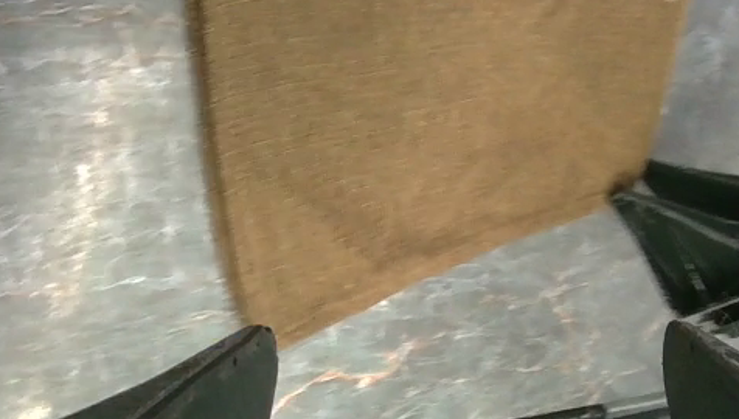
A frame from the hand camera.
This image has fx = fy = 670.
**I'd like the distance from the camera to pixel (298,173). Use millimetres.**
~265 mm

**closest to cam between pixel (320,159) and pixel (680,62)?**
Pixel (320,159)

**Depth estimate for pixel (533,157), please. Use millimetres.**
~335 mm

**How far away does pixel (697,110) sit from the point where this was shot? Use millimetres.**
~405 mm

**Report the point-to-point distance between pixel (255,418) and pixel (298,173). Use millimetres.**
~141 mm

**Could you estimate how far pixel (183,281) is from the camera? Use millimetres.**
~259 mm

